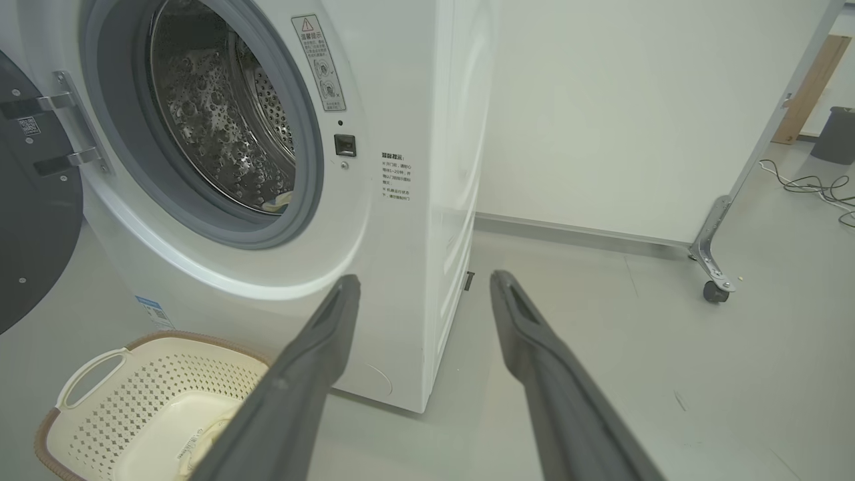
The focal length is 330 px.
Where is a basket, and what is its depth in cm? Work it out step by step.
Position in the image: (117, 436)
Edges: (95, 357), (193, 445)
Span in pixels = sqrt((193 - 95)^2 + (445 - 357)^2) = 132 px
Physical span: about 20.1 cm
Distance = focal length * physical span / span in pixels = 330 * 20.1 / 132 = 50.3 cm
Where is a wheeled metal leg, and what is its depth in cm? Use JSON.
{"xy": [719, 288], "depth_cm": 80.4}
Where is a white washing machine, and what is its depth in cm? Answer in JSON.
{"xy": [242, 202], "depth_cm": 52.8}
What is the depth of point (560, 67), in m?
0.767
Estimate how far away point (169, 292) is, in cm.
56.0
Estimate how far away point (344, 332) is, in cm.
8.7
